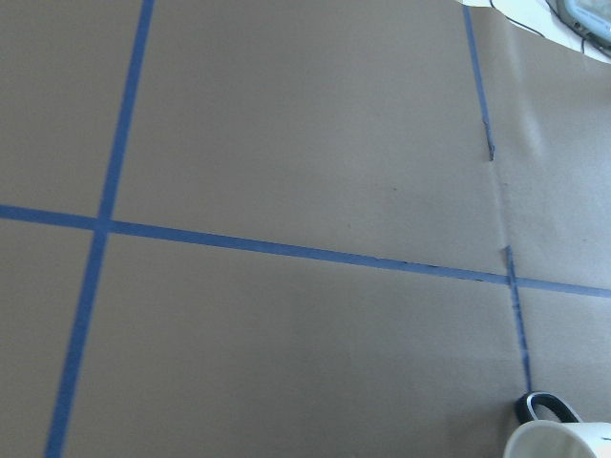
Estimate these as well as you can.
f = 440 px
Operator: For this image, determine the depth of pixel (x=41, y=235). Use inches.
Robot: 12.1 in
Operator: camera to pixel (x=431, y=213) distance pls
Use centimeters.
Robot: 45.6 cm
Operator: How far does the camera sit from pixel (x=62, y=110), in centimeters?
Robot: 34.2 cm
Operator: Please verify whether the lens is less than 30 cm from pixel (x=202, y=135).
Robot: no
